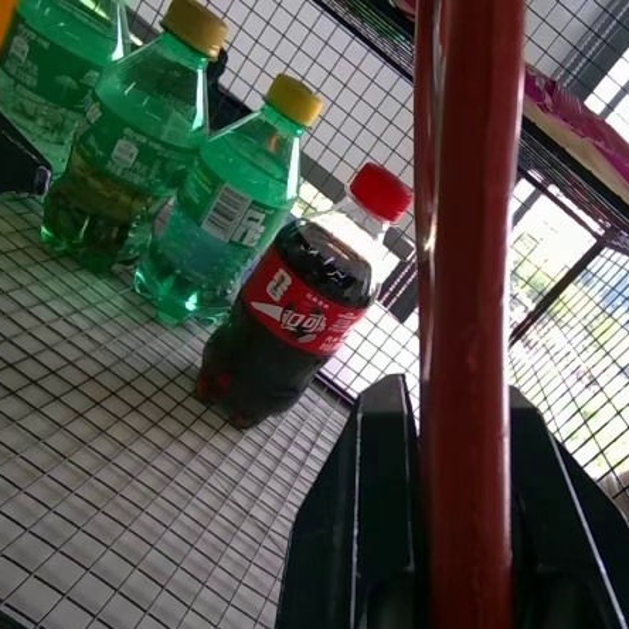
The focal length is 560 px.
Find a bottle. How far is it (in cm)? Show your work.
Location: (234, 201)
Endpoints: (166, 322), (301, 82)
Apparent size = √((301 - 166)² + (322 - 82)²) = 275 px
True size ≈ 15.8 cm
Depth = focal length · true size / apparent size = 560 · 15.8 / 275 = 32.2 cm
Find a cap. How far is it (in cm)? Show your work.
Location: (376, 190)
Endpoints: (356, 175), (405, 208)
Apparent size = √((405 - 356)² + (208 - 175)²) = 59 px
True size ≈ 2.9 cm
Depth = focal length · true size / apparent size = 560 · 2.9 / 59 = 27.5 cm
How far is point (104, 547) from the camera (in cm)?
20.6
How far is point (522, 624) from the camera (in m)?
0.062
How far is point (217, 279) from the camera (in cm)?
32.4
